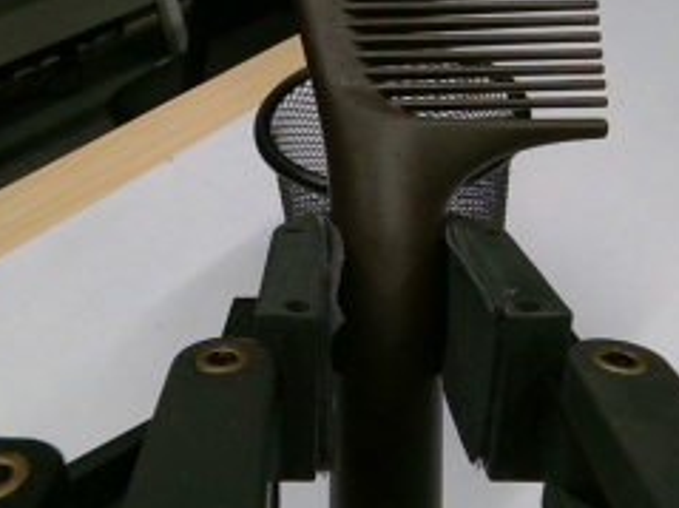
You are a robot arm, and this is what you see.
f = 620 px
At which pixel can you see the comb, and how far away, in cm?
[387, 211], 10.0 centimetres
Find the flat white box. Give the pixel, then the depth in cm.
Flat white box not found
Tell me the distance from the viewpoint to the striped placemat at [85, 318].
Not found
